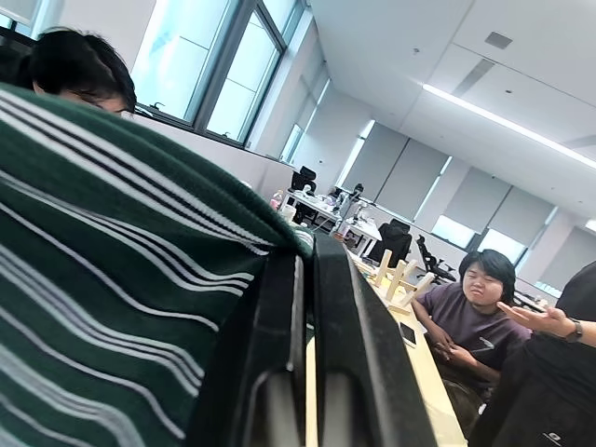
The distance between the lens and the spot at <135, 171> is 7.8 cm.
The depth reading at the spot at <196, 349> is 9.9 cm.
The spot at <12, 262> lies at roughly 9.1 cm from the camera.
